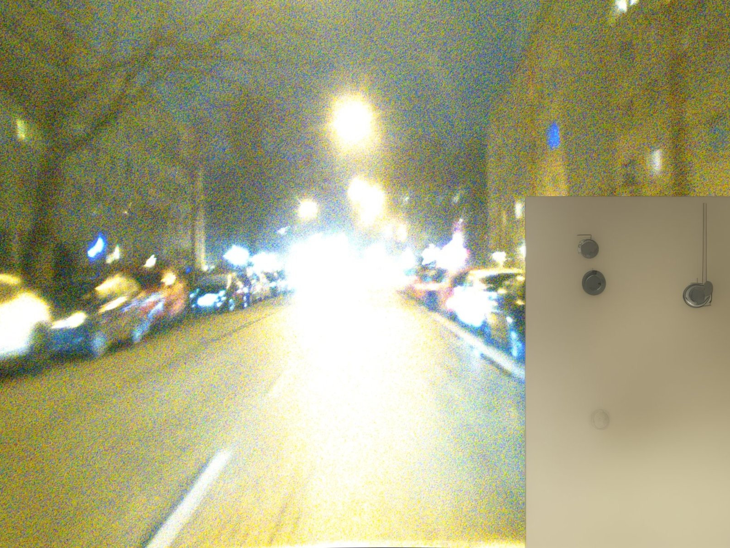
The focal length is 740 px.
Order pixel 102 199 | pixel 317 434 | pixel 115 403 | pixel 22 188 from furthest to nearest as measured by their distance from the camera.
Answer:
pixel 102 199 → pixel 22 188 → pixel 115 403 → pixel 317 434

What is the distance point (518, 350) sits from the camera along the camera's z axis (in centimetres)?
1198

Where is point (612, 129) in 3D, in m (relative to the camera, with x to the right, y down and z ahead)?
(12.80, -7.15, 37.85)

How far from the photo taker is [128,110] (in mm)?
25232

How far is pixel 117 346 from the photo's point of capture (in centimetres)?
1378

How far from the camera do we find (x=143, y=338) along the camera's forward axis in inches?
647

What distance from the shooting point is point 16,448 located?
648 centimetres

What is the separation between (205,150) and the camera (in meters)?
41.2

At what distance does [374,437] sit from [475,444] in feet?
3.24

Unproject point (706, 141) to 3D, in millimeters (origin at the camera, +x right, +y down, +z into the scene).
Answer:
(12280, -4535, 26151)

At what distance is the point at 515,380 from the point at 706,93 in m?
19.1

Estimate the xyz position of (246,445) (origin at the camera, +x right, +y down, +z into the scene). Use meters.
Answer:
(-1.07, 1.48, 6.71)

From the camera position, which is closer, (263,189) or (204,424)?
(204,424)

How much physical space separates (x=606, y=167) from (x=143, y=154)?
1576 inches

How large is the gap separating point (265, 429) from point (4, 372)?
477cm

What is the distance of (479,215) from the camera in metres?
38.7

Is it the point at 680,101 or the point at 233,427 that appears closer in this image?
the point at 233,427

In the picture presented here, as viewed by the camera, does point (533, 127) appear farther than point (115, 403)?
Yes

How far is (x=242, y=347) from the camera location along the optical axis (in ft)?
47.4

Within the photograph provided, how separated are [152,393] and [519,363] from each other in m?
5.52

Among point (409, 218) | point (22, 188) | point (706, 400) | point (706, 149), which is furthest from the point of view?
point (409, 218)

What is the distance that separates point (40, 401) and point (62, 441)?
2.62 meters

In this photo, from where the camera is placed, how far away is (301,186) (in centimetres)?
6409
